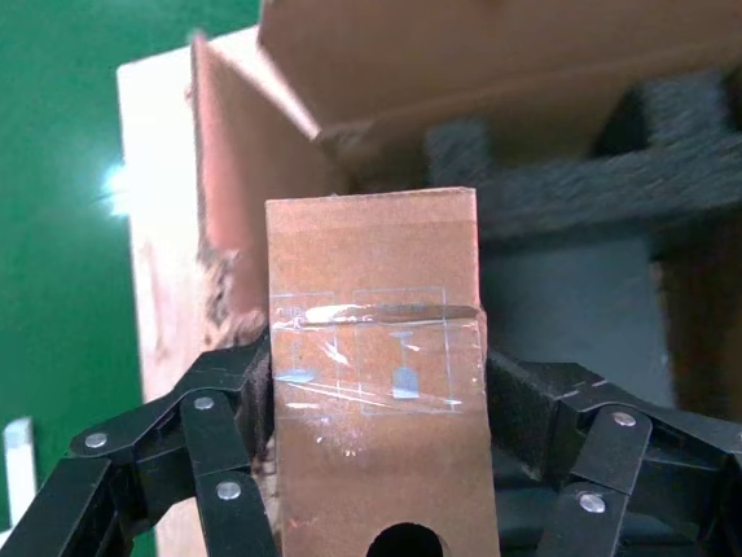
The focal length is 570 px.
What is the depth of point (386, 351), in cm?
14.0
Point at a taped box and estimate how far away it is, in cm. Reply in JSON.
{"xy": [380, 517], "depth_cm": 13.7}
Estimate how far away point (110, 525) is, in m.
0.099
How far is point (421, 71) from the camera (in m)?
0.279
